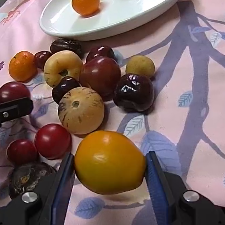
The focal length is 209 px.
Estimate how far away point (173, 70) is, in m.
0.202
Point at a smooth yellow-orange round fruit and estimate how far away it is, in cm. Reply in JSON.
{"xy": [110, 166], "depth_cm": 10.2}
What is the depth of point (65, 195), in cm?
8.8
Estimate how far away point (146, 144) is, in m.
0.163
